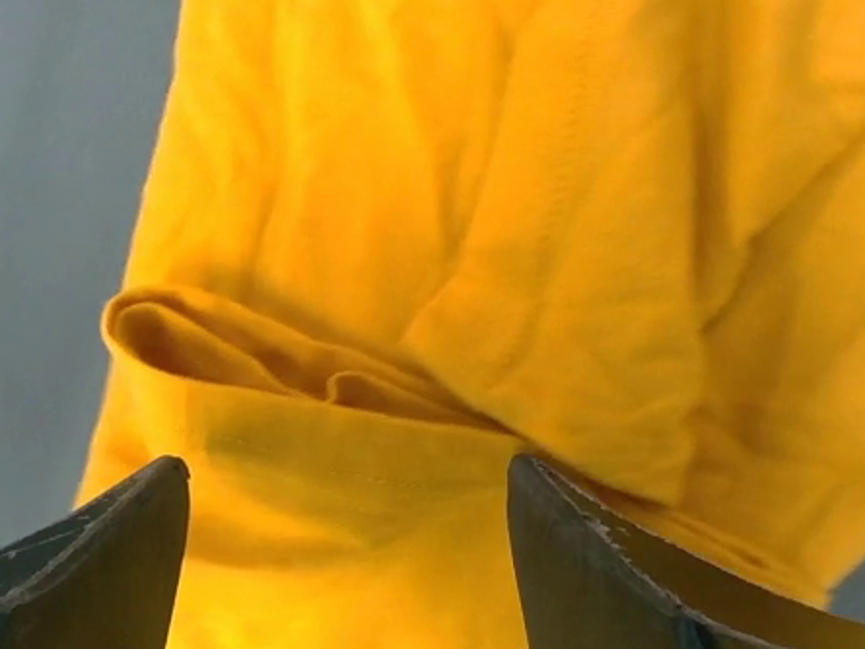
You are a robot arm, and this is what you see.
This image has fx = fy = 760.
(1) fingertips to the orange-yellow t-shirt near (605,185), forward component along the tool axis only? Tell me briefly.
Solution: 30 millimetres forward.
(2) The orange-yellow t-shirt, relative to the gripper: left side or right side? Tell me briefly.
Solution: Should be right.
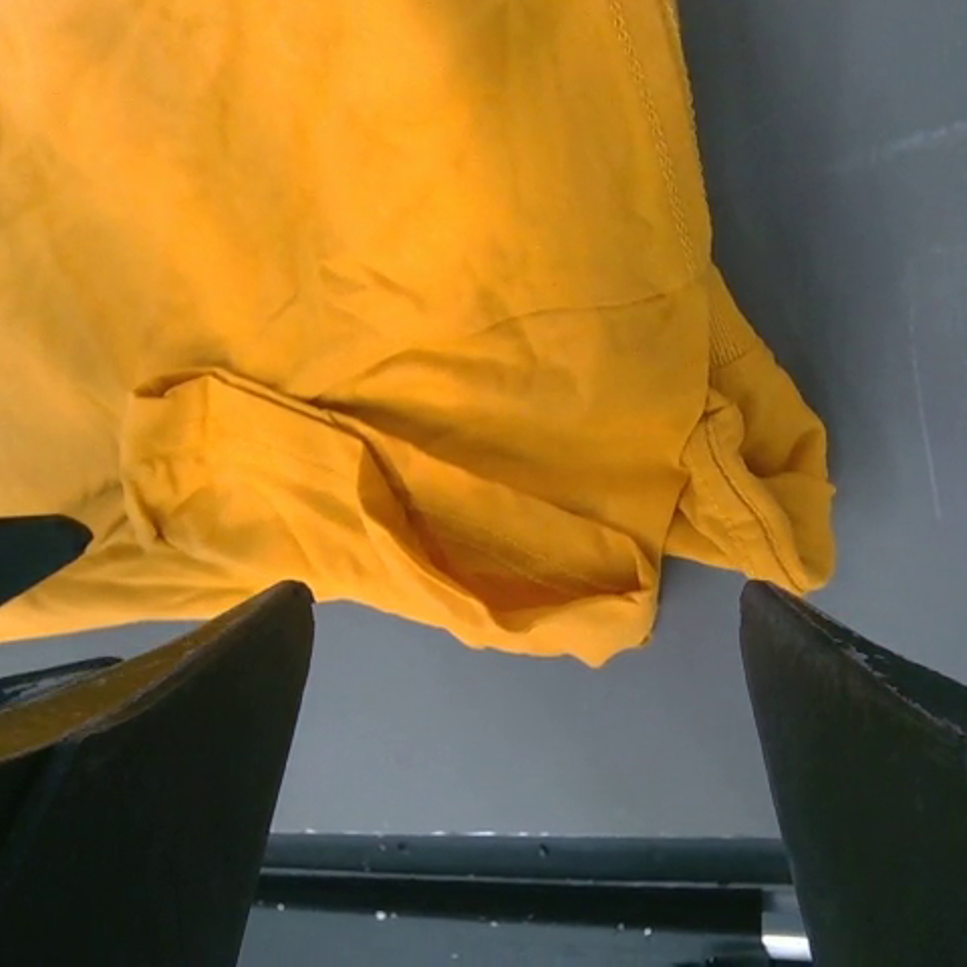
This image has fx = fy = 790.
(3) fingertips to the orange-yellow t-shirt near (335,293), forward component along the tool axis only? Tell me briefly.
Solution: 78 millimetres forward.
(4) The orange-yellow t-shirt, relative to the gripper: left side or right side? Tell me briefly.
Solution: Should be left.
